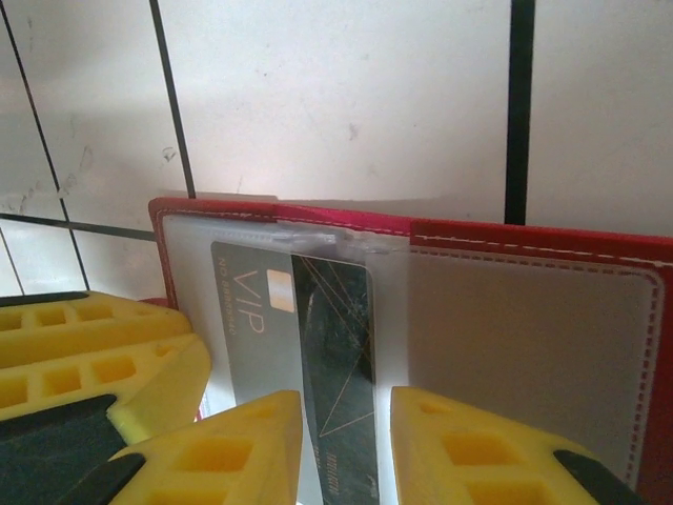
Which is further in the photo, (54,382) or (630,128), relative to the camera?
(54,382)

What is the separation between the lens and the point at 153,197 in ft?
0.488

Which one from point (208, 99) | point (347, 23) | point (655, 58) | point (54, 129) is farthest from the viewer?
point (54, 129)

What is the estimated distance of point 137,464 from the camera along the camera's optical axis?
0.061 meters

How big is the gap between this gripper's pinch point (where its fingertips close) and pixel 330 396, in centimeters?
1.8

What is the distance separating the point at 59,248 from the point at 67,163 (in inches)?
2.24

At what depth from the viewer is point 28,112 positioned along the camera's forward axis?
18.3 cm

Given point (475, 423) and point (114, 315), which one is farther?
point (114, 315)

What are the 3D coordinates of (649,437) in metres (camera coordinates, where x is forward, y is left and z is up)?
(0.072, -0.055, -0.032)

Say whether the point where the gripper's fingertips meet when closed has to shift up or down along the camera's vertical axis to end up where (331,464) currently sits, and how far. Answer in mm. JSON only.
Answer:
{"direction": "down", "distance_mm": 26}

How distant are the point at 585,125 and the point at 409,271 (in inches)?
1.63

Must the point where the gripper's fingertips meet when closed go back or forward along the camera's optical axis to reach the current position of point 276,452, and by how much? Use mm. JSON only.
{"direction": "back", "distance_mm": 28}

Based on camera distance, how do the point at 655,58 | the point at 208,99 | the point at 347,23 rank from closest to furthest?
the point at 655,58 → the point at 347,23 → the point at 208,99

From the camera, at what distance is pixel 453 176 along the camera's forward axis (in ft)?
0.277

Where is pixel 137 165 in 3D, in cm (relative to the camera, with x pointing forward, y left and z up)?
(14.8, 7.1, 3.3)

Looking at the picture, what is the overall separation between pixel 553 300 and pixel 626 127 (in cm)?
3.1

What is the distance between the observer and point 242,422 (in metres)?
0.074

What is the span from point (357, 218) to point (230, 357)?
66 mm

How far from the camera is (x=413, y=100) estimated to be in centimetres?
8.4

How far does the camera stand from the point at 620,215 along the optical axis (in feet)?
0.230

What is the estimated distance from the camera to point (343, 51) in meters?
0.090

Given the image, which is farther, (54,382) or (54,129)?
(54,129)

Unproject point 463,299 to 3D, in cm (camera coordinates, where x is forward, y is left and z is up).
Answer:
(8.4, -2.6, -0.9)

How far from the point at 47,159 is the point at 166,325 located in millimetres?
112

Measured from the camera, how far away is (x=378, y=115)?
0.294ft

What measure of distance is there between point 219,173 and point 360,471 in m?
0.095

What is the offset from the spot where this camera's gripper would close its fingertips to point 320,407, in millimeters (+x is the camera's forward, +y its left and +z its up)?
(22, 7, -7)
